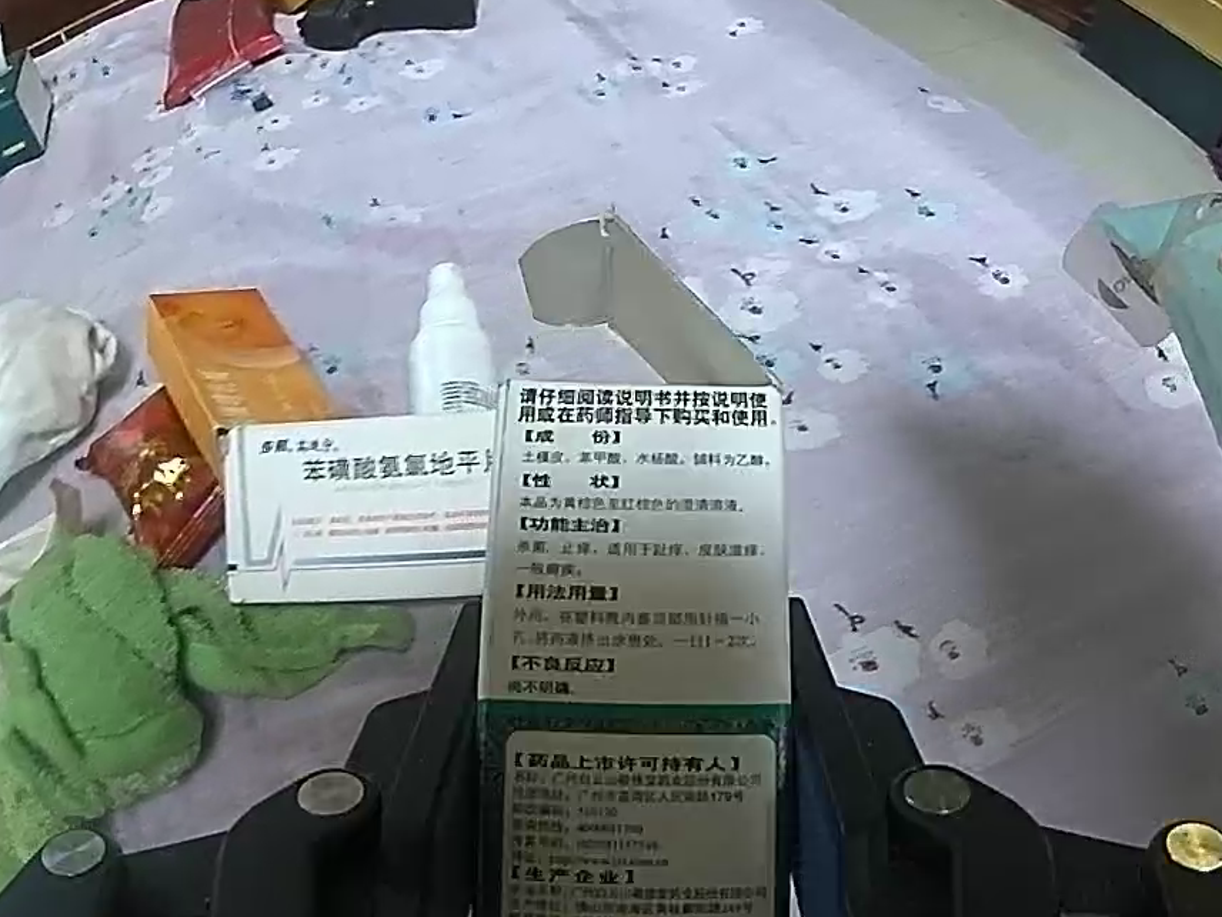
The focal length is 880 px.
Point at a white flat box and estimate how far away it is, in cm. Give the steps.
Pixel: (353, 512)
Opposite edges: (358, 418), (366, 601)
Span in the image = sqrt((366 - 358)**2 + (601 - 418)**2) = 183 px
True span ~ 5.1 cm
Depth = focal length * true span / span in the image = 880 * 5.1 / 183 = 24.5 cm
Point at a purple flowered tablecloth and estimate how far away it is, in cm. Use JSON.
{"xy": [713, 134], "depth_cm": 39.3}
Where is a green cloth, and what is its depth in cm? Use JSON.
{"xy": [99, 692], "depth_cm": 18.1}
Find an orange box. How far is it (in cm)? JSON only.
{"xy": [226, 363], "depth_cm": 26.8}
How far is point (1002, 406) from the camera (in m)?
0.278
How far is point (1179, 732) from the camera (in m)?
0.197
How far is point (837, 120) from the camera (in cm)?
39.2
